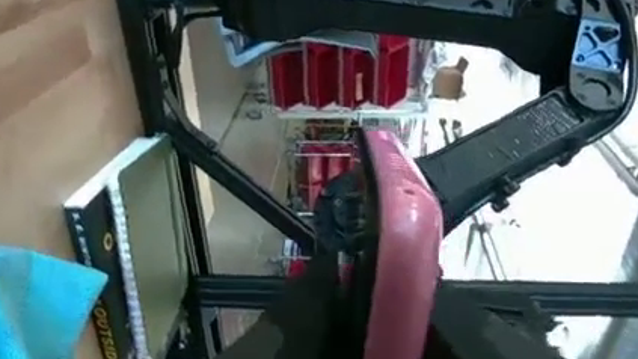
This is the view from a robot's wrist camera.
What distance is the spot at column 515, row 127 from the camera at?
316mm
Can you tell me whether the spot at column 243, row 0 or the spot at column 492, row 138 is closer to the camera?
the spot at column 492, row 138
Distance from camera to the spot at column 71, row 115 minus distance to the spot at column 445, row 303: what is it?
279mm
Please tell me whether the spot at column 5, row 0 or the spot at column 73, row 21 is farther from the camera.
the spot at column 73, row 21
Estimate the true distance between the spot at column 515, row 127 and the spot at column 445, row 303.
263mm
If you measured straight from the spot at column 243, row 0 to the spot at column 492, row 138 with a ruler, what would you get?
220mm
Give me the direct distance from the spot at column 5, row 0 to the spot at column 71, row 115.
93mm
